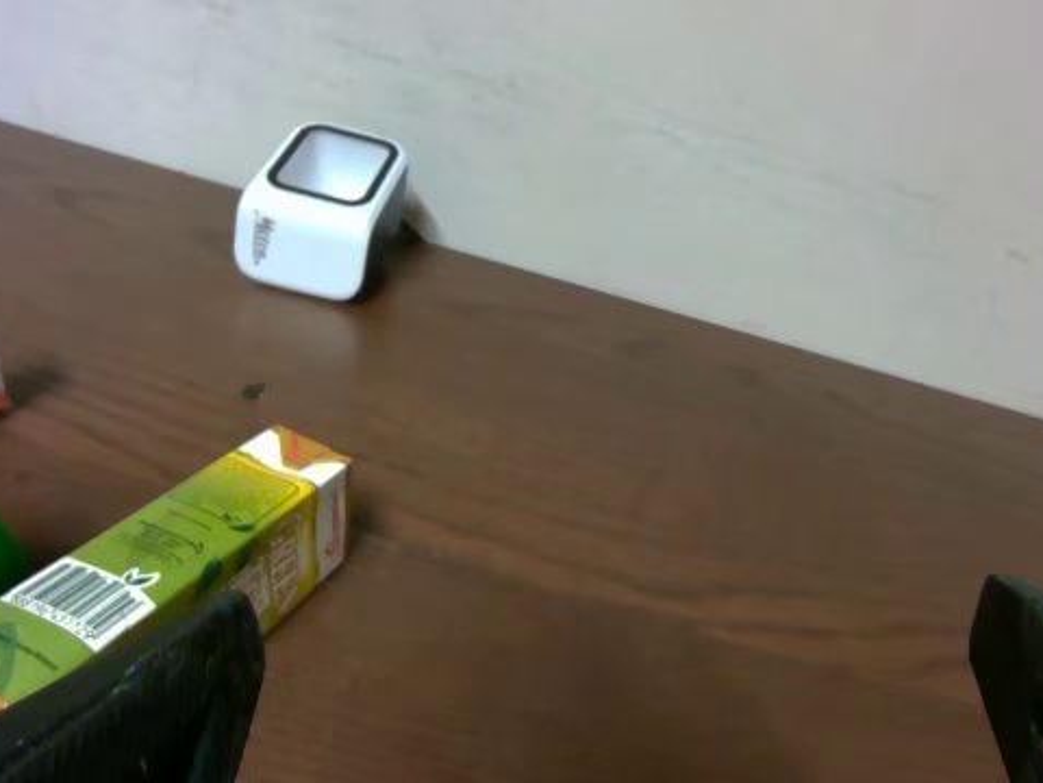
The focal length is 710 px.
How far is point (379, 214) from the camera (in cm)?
47.6
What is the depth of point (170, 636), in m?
0.078
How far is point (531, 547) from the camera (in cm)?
33.9
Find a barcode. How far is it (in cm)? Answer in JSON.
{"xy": [77, 597], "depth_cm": 19.6}
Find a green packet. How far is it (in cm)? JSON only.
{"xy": [246, 531], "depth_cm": 23.1}
